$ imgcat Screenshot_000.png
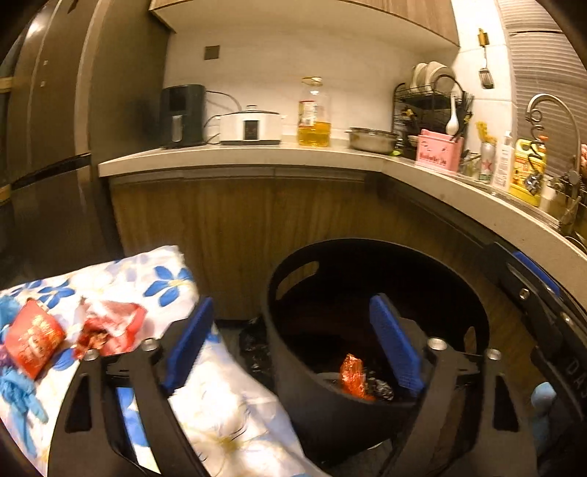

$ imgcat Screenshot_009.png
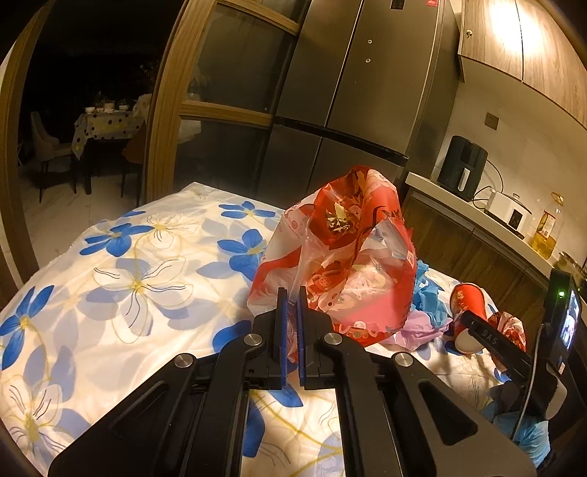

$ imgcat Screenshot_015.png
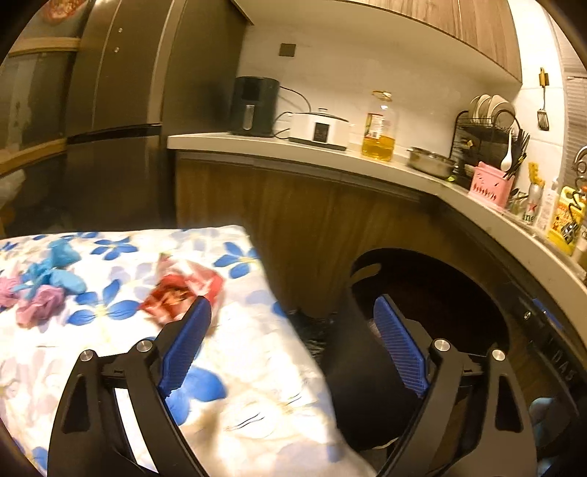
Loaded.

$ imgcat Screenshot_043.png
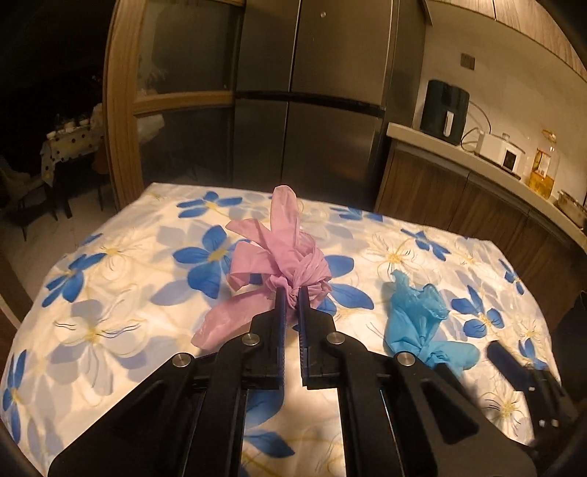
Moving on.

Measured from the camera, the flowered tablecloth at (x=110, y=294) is sixteen centimetres away.
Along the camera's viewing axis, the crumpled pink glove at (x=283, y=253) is fourteen centimetres out.
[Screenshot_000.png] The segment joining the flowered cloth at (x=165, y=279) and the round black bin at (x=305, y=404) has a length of twenty-seven centimetres.
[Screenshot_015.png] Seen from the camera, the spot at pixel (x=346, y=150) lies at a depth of ninety-three centimetres.
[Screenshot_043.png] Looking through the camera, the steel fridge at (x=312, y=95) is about seventy centimetres away.
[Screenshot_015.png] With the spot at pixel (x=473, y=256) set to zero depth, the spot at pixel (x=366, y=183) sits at twenty-six centimetres.
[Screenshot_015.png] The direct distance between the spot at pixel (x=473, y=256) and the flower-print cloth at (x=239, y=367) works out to fifty-eight centimetres.
